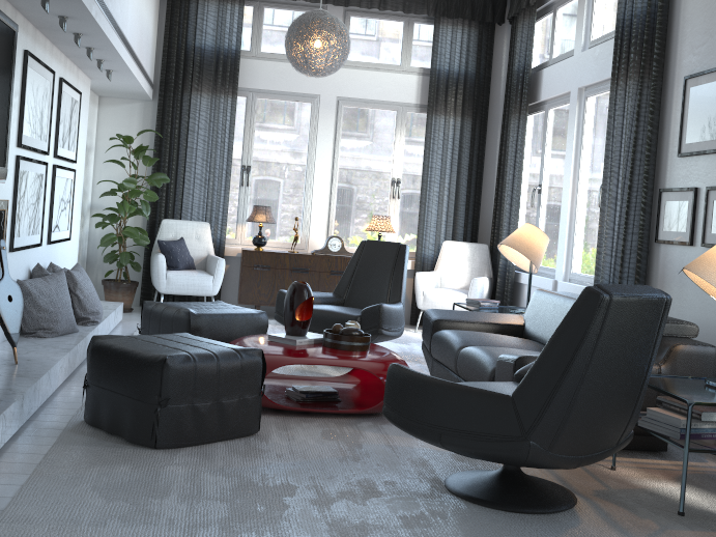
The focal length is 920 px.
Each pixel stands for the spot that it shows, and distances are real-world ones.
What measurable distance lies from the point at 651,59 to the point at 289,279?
3.69 meters

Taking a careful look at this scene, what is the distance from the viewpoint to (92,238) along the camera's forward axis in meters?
8.32

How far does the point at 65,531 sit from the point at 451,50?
22.1 ft

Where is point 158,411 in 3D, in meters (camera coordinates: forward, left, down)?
(3.56, 0.78, 0.55)

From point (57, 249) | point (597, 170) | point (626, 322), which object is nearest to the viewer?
point (626, 322)

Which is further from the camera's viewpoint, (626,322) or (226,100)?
(226,100)

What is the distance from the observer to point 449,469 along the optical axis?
3664 mm

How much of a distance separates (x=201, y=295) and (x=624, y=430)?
5.09m

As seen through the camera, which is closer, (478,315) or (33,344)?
(33,344)

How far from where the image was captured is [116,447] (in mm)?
3570

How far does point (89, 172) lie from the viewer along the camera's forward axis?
811cm

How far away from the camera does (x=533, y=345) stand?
201 inches

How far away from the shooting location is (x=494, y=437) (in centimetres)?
305

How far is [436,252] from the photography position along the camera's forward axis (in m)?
8.62

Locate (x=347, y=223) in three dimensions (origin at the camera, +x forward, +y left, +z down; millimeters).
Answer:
(8661, 99, -427)

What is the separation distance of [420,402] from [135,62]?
4344 mm

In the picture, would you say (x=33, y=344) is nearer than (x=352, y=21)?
Yes

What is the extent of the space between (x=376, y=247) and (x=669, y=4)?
2455 mm

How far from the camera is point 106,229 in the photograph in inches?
328

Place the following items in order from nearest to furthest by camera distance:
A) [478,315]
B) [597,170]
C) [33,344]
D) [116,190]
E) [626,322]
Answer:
[626,322], [33,344], [478,315], [597,170], [116,190]

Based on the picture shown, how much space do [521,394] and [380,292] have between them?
3339mm

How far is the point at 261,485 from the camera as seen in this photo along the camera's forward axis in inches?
128

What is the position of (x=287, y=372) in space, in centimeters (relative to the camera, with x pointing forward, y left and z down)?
(554, 42, 62)
